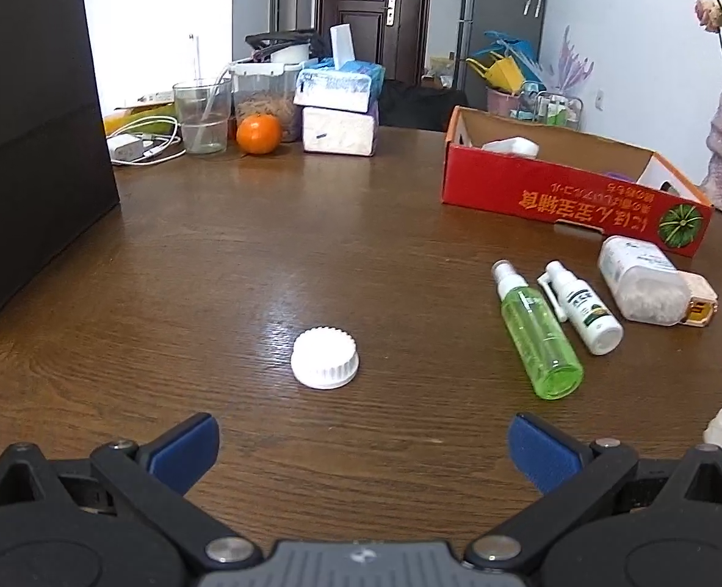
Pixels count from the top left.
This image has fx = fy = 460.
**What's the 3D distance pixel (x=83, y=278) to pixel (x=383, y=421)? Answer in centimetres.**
Measured point to point, pixel (x=83, y=278) and pixel (x=383, y=421) are 28.9 cm apart.

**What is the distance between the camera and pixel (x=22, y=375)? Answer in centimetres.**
Pixel (x=22, y=375) has a depth from the camera of 25.1 cm.

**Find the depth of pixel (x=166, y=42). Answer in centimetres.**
Pixel (x=166, y=42) has a depth from the camera of 245.0 cm.

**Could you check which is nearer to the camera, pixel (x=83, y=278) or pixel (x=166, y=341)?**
Between pixel (x=83, y=278) and pixel (x=166, y=341), the one more in the foreground is pixel (x=166, y=341).

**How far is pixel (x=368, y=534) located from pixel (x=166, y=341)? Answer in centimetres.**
A straight line from pixel (x=368, y=534) to pixel (x=166, y=341) would be 18.7 cm long.

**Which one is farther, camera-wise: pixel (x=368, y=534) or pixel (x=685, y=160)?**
From the camera's viewpoint, the farther of pixel (x=368, y=534) and pixel (x=685, y=160) is pixel (x=685, y=160).

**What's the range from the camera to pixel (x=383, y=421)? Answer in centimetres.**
Measured from the camera, pixel (x=383, y=421) is 24.9 cm away.

